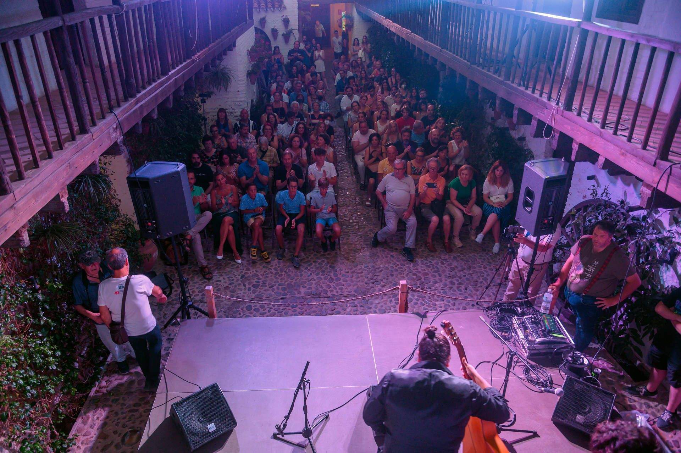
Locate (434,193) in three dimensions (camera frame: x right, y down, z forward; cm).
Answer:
(155, -54, 756)

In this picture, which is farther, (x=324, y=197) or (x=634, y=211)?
(x=324, y=197)

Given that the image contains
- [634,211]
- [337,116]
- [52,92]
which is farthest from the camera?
[337,116]

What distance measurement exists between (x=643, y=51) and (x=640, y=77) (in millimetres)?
296

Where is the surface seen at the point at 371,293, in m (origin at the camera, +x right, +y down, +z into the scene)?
(0.44, 0.95, 6.45)

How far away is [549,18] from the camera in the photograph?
5258 mm

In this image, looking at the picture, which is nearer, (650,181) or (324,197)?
(650,181)

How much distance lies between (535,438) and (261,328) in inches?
116

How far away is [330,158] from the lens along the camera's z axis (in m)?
8.46

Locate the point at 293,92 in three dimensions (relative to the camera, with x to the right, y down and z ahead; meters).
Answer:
(-1.28, -3.63, 12.44)

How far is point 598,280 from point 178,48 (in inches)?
247

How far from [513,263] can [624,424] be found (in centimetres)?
382

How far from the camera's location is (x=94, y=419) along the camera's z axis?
448 centimetres

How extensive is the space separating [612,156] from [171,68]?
5.64m

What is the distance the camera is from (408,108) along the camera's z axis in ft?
34.6

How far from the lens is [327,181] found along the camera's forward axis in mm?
7215

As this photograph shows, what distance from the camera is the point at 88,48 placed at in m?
4.23

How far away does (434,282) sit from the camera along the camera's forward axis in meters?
6.63

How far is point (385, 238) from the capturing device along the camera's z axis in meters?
7.54

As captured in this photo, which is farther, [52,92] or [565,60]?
[52,92]

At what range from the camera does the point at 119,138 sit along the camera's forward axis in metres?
4.83

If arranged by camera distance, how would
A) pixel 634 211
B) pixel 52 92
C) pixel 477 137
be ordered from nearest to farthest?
pixel 634 211
pixel 52 92
pixel 477 137

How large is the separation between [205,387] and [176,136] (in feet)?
17.8
